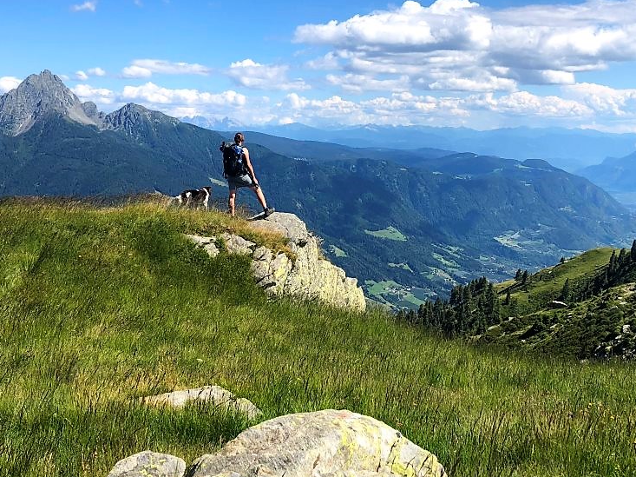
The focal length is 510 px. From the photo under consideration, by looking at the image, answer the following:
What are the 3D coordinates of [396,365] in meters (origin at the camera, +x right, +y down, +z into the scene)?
(1.50, 2.40, 9.44)

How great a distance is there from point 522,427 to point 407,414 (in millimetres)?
1371

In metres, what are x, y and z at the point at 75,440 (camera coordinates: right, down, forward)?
(-2.51, 2.11, 5.51)

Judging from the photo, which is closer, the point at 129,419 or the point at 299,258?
the point at 129,419

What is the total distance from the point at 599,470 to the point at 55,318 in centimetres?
928

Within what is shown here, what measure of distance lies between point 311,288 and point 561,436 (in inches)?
474

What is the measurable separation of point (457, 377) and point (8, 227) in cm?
1143

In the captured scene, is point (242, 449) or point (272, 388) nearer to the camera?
point (242, 449)

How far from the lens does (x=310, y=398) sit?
22.6ft

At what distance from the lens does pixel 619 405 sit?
7.16m

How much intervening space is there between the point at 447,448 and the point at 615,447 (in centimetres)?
179

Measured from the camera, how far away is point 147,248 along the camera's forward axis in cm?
1409

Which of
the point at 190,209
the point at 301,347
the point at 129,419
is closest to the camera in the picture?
the point at 129,419

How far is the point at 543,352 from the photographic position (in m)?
13.7

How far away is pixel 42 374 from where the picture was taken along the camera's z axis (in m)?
7.49

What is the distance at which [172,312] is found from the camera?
1142cm

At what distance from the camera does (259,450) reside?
3880 millimetres

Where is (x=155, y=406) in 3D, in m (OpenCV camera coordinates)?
(-1.99, 2.09, 6.47)

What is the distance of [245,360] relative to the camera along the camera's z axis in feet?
29.5

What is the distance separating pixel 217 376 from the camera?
805 centimetres

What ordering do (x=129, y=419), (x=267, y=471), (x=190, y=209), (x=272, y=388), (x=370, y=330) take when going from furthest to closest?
(x=190, y=209) → (x=370, y=330) → (x=272, y=388) → (x=129, y=419) → (x=267, y=471)

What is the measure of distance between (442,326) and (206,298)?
27.1 ft

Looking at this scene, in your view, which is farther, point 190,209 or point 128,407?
point 190,209
